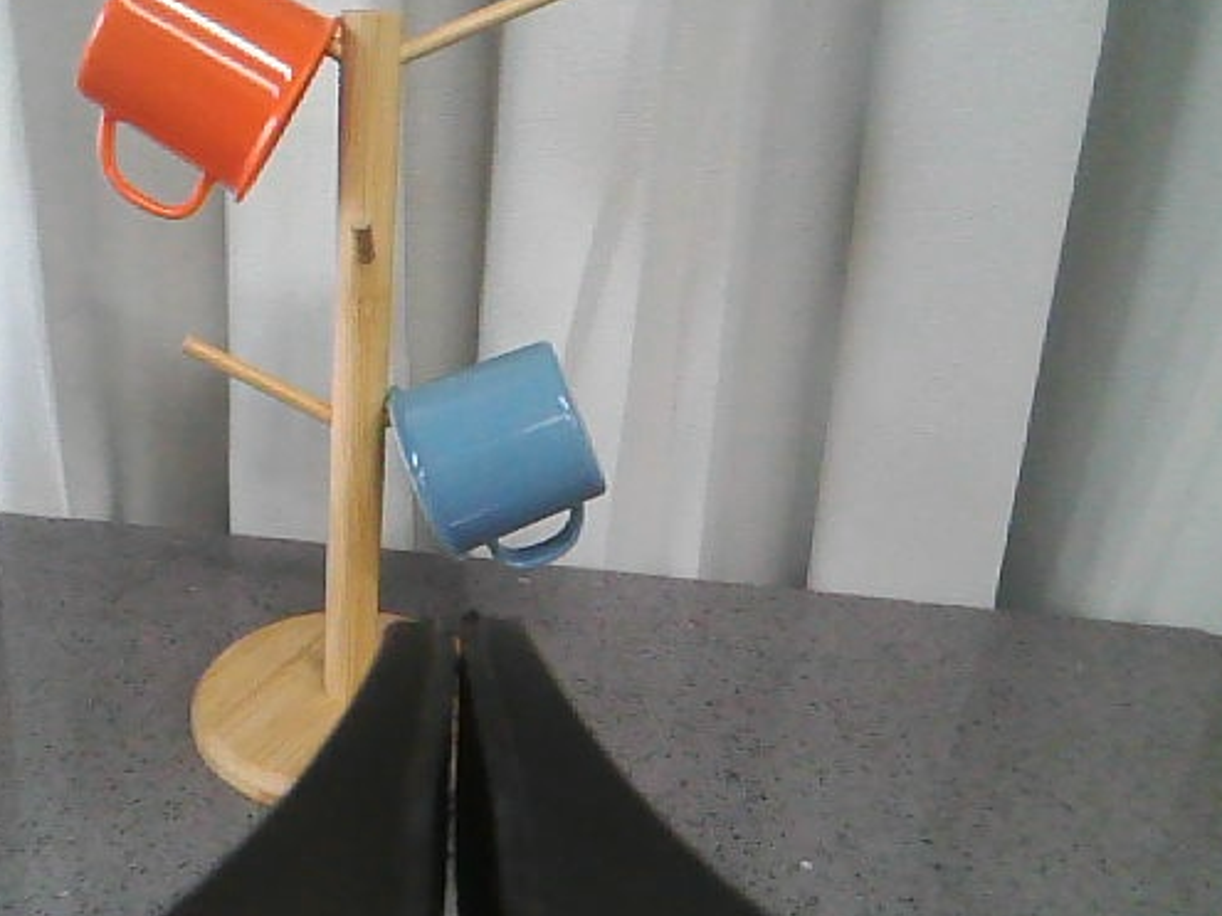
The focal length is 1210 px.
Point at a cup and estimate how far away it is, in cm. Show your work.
Location: (203, 58)
Opposite edges: (91, 32), (277, 135)
Span in pixels = √((277 − 91)² + (135 − 32)²) = 213 px
Actual span ≈ 7.1 cm
Distance from the camera = focal length × actual span ÷ span in pixels = 1210 × 7.1 ÷ 213 = 40.3 cm
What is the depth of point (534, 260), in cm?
60.1
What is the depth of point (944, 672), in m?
0.584
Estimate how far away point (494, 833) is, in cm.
8.0
